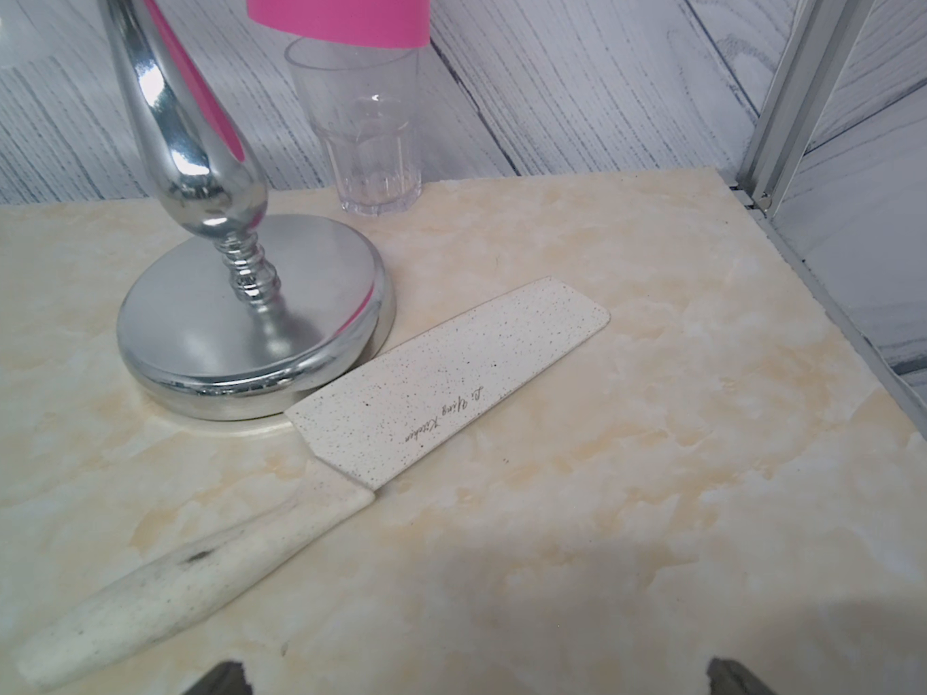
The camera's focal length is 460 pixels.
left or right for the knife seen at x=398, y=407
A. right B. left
B. left
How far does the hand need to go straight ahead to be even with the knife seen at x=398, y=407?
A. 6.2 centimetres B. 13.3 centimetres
B. 13.3 centimetres
